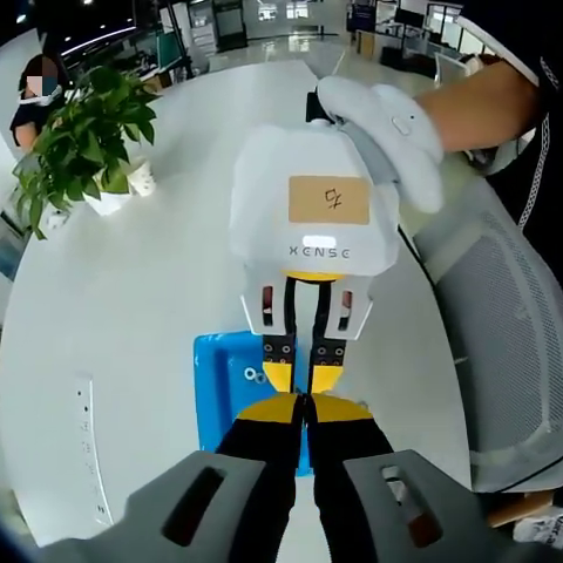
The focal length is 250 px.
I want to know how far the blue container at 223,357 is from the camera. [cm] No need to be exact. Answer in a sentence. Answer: Seen from the camera, the blue container at 223,357 lies at a depth of 30 centimetres.
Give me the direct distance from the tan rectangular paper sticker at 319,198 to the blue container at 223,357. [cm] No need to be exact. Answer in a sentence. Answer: Taking depth into account, the tan rectangular paper sticker at 319,198 and the blue container at 223,357 are 28 centimetres apart.
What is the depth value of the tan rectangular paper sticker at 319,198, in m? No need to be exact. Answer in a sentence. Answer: Looking through the camera, the tan rectangular paper sticker at 319,198 is about 0.07 metres away.
